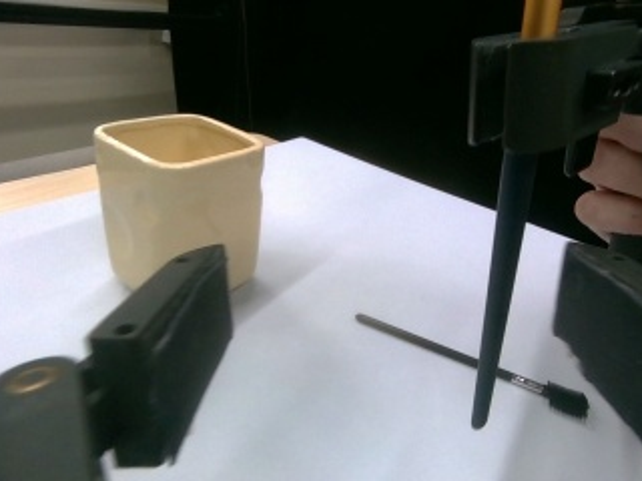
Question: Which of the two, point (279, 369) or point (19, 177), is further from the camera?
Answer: Point (19, 177), by depth.

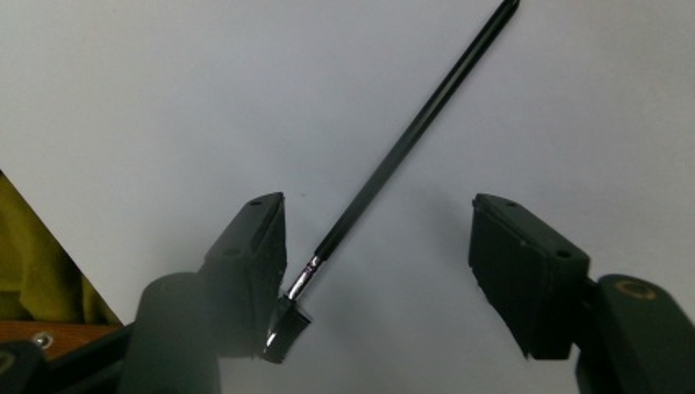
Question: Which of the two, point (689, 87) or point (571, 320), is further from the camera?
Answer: Point (689, 87), by depth.

